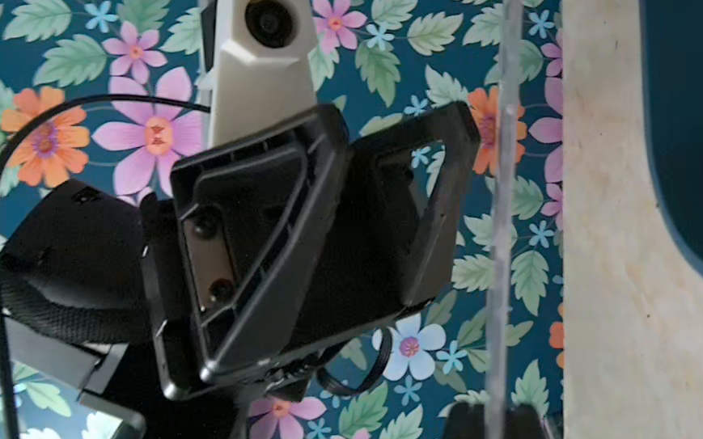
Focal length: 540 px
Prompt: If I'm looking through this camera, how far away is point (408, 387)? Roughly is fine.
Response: I'd say 736 millimetres.

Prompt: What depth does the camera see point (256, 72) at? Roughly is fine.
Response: Looks like 216 millimetres.

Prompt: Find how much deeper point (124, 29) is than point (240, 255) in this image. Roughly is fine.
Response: It's 498 millimetres deeper.

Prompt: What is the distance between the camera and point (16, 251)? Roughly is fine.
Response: About 249 millimetres from the camera.

